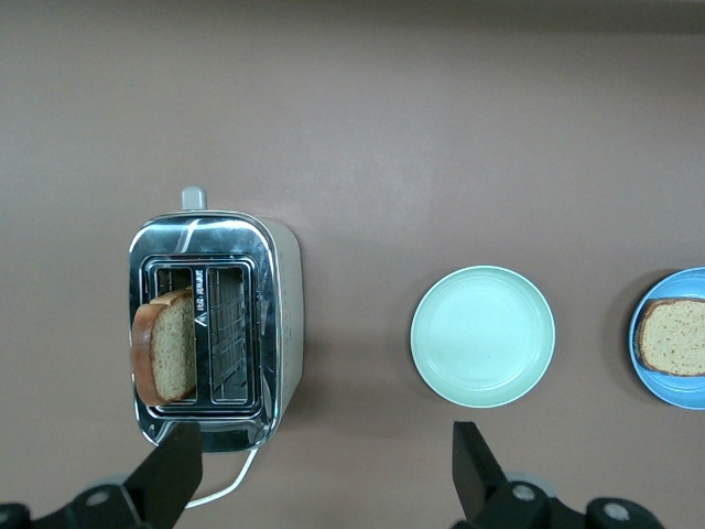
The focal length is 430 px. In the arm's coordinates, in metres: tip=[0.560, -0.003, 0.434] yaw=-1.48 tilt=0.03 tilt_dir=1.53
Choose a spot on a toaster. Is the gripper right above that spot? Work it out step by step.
Toaster: pixel (281, 320)
Spot straight below the gripper: (358, 287)
Offset right in the picture ~ -0.073 m
Offset up in the picture ~ -0.009 m
Picture right, in the arm's axes = (cos(yaw), sin(yaw)) = (cos(-1.48), sin(-1.48)) = (0.091, -0.996)
Picture up, in the arm's axes = (-sin(yaw), cos(yaw)) = (0.996, 0.091)
Move = offset right * picture right + offset up * picture up = -0.073 * (0.091, -0.996) + (-0.009) * (0.996, 0.091) = (-0.016, 0.072) m
New position = tip + move = (0.560, -0.003) + (-0.016, 0.072) = (0.544, 0.069) m
Distance to move = sqrt((-0.016)**2 + 0.072**2) = 0.074 m
Lined up (within 0.02 m)? 0.074 >= 0.02, so no
